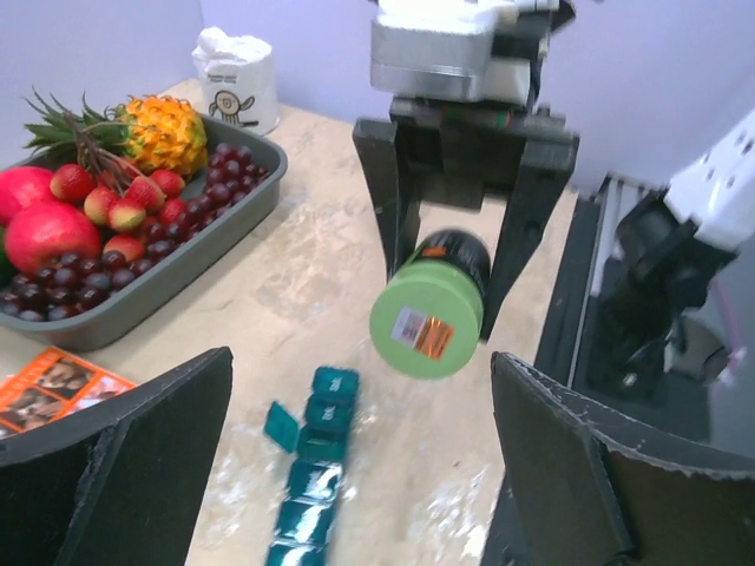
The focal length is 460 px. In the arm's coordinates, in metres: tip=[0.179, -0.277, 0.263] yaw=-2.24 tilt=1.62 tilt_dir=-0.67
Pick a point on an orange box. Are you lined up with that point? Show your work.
Orange box: pixel (59, 383)
Going straight down, the gripper lands: below the image
Error right in the image ~ -0.252 m
Error up in the image ~ 0.124 m
Image right, in the arm's axes = (cos(yaw), sin(yaw)) = (cos(-2.24), sin(-2.24)) = (-0.620, -0.784)
Image up, in the arm's axes = (-sin(yaw), cos(yaw)) = (0.784, -0.620)
Move = error right * image right + error up * image up = -0.252 * (-0.620, -0.784) + 0.124 * (0.784, -0.620) = (0.253, 0.121) m
Goal = tip + move = (0.179, -0.277) + (0.253, 0.121) = (0.432, -0.156) m
Distance to move = sqrt(0.253**2 + 0.121**2) = 0.280 m
Lined up (within 0.02 m)? 0.280 >= 0.02, so no
